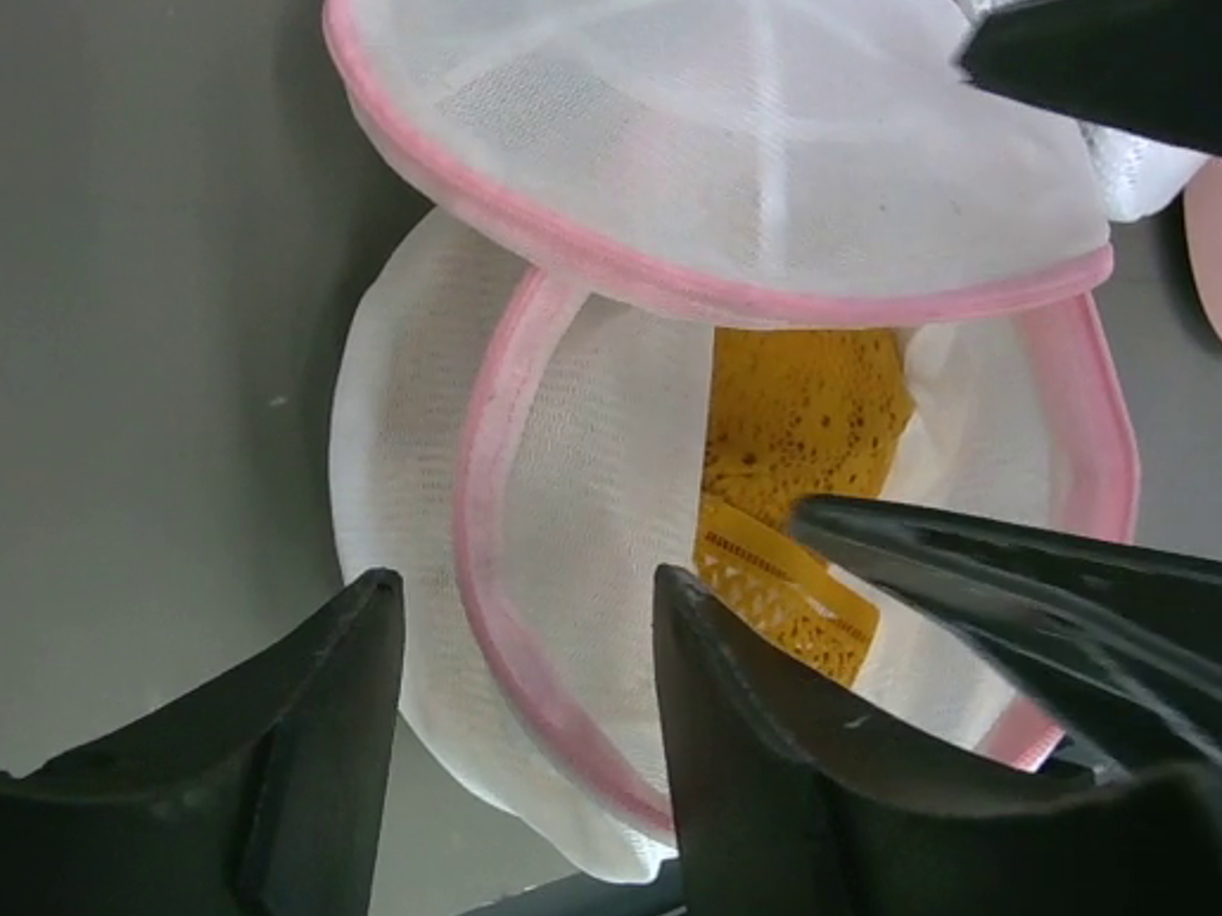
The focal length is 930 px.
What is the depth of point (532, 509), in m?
0.16
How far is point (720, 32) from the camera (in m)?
0.17
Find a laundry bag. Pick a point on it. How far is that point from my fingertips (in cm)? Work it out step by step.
Where the fingertips would meet: at (523, 591), depth ≈ 14.9 cm
Laundry bag: at (698, 143), depth ≈ 15.7 cm
Ahead = object depth − fingertip depth = 15.7 − 14.9 = 0.8 cm
Right of the fingertips ≈ 3.0 cm
Down from the fingertips ≈ -7.5 cm
Distance = √(ahead² + right² + down²) = √(0.8² + 3.0² + (-7.5)²) = 8.1 cm
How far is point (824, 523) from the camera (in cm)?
12.4
